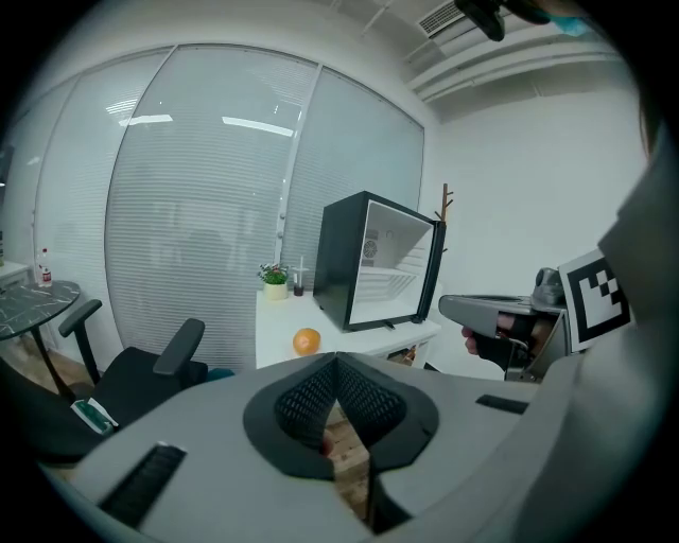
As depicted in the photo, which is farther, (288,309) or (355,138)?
(355,138)

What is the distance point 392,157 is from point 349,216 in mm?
961

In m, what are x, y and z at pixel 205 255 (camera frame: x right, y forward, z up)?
(-0.710, 0.695, 0.085)

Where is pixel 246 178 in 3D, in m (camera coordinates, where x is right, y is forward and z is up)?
(-0.497, 0.711, 0.493)

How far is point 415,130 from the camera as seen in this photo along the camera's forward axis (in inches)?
44.72

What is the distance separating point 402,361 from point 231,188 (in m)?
1.95

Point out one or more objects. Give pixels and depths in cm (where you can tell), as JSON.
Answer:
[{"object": "orange", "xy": [307, 340], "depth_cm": 38.5}, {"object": "fridge", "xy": [377, 275]}]

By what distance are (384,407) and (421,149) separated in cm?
183.5

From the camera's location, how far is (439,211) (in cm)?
117.3

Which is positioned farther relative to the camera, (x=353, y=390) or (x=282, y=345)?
(x=282, y=345)

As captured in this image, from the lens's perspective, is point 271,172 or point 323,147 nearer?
point 271,172

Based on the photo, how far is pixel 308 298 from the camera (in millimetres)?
853

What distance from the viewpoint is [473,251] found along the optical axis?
97.9cm

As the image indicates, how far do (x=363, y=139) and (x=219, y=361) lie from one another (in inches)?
70.35

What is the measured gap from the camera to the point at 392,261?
851 mm

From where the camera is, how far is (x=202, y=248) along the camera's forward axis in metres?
0.68

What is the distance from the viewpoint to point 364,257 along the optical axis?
0.76 meters

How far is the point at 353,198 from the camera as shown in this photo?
20.32 inches
